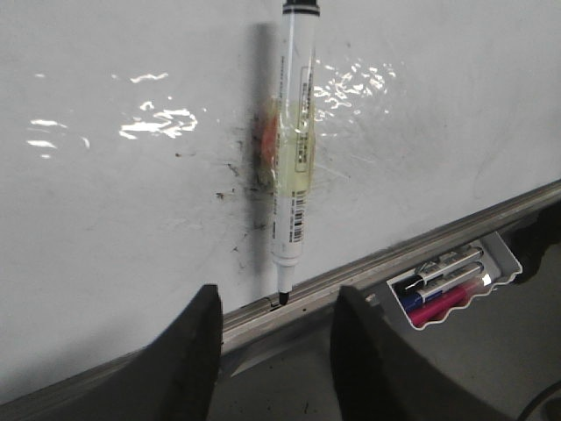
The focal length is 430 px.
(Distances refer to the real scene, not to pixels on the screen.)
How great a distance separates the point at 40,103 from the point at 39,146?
15 millimetres

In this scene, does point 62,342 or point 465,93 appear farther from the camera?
point 465,93

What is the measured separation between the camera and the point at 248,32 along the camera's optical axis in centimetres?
19.1

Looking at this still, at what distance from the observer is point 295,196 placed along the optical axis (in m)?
0.19

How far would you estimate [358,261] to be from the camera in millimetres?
259

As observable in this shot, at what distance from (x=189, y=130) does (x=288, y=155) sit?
1.72 inches

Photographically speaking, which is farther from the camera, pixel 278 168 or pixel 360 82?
pixel 360 82

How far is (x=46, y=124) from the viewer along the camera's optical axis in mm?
153

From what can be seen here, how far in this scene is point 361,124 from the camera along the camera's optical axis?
23.9 cm

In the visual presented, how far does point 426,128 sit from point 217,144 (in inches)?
5.63

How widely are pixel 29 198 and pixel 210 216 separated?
72mm

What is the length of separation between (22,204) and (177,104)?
0.07 m

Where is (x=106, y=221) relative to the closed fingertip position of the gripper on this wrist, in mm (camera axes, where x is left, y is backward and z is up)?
(68, -54, 22)

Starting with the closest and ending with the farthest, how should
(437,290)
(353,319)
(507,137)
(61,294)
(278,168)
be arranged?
(353,319) < (61,294) < (278,168) < (507,137) < (437,290)

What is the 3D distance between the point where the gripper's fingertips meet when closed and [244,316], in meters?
0.11

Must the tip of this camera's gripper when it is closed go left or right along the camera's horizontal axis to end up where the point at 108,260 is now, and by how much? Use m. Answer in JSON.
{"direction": "left", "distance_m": 0.069}

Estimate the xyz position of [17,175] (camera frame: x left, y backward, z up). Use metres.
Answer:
(0.091, -0.150, 0.006)

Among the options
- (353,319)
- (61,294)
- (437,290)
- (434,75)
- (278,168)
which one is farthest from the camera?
(437,290)

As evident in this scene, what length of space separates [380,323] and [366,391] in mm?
15

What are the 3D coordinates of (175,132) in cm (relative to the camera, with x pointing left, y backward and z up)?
(4.4, -18.0, 2.5)

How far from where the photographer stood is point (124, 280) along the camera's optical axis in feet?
0.59

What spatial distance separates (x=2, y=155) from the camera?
14.7 cm

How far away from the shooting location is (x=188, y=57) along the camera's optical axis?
0.18m

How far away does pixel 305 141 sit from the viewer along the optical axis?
0.19 meters

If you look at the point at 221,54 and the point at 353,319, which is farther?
the point at 221,54

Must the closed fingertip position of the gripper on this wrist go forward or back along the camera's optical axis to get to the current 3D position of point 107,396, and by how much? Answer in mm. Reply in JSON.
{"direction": "back", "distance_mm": 52}

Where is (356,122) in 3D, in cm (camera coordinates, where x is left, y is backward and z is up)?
(-4.1, -23.7, 3.9)
